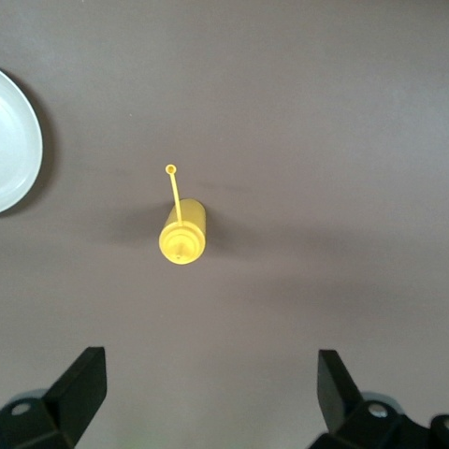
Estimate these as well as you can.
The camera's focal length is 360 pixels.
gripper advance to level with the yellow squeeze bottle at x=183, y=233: 0.205 metres
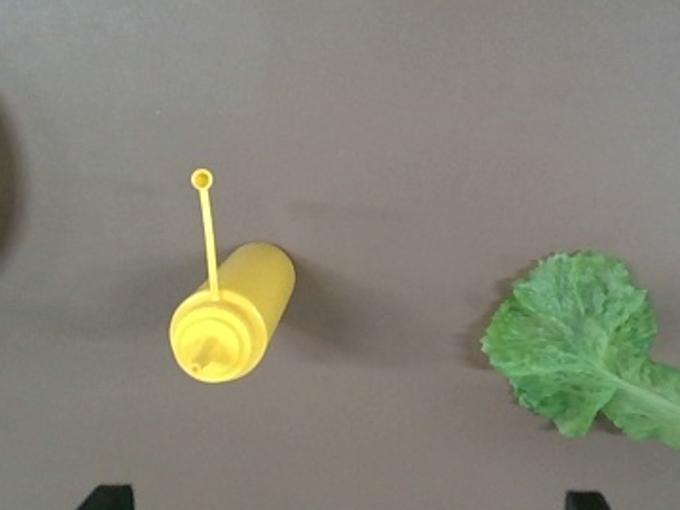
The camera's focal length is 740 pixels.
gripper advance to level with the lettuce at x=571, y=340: 0.314 metres
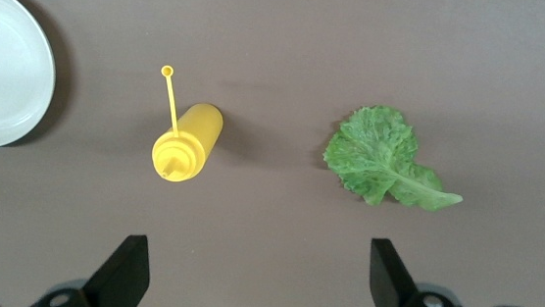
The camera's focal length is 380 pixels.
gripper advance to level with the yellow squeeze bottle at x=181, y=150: 0.165 metres
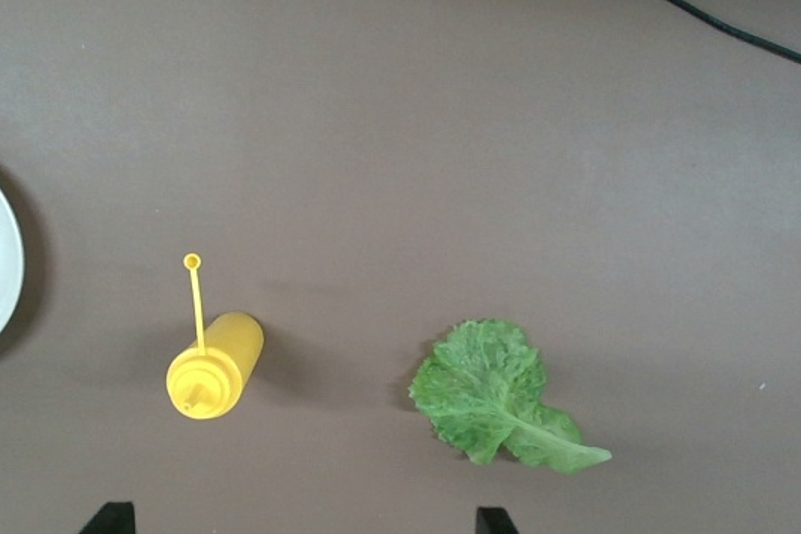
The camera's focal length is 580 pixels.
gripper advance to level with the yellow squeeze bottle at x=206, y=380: 0.188 metres
